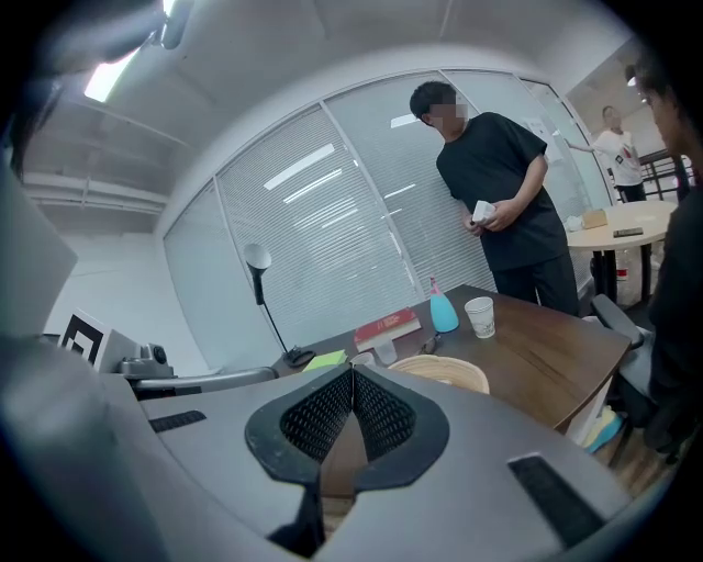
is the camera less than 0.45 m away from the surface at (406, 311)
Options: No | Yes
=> No
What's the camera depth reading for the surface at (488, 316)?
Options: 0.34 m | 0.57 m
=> 0.34 m
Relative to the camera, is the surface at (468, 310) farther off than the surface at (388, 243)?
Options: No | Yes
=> No
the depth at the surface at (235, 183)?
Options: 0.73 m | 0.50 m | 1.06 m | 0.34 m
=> 1.06 m
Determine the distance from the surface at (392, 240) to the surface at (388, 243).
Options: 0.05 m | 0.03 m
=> 0.03 m
